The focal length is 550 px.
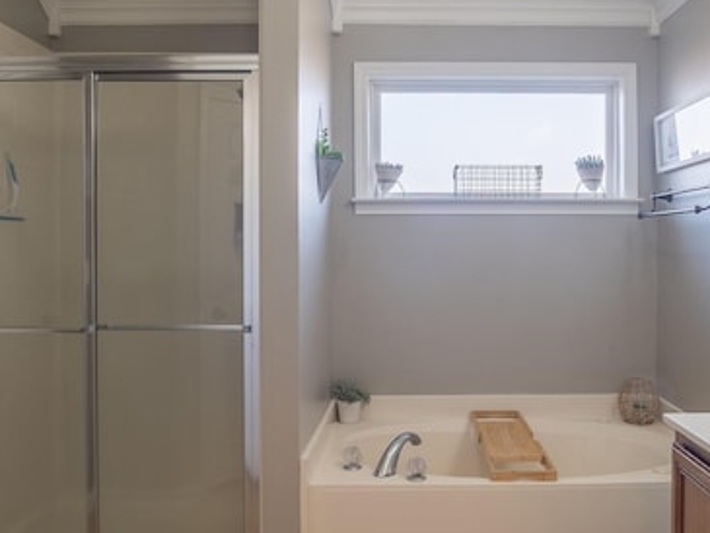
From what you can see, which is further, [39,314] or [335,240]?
[335,240]

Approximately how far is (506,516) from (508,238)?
4.07ft

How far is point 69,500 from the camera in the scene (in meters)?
2.29

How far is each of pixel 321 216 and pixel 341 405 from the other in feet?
2.93

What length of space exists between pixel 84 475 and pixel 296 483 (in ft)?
2.85

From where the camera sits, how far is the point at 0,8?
97.4 inches

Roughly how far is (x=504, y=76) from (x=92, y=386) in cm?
221

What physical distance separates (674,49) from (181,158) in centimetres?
217

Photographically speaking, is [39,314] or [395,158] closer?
[39,314]

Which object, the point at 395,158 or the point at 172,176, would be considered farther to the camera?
the point at 395,158

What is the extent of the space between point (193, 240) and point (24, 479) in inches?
44.2

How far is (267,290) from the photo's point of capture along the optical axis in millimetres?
1900

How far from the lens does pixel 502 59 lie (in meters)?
2.56

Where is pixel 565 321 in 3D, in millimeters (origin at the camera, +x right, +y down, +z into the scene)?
(1036, 271, 2581)

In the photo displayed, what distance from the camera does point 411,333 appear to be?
8.81ft

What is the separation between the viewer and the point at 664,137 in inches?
90.1

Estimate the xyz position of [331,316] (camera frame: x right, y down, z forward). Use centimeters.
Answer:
(-9, 23, 269)

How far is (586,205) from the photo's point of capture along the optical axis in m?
2.52

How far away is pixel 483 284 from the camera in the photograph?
8.61 feet

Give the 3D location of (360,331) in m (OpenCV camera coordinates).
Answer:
(0.05, 0.31, 2.71)

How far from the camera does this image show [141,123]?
2162 mm
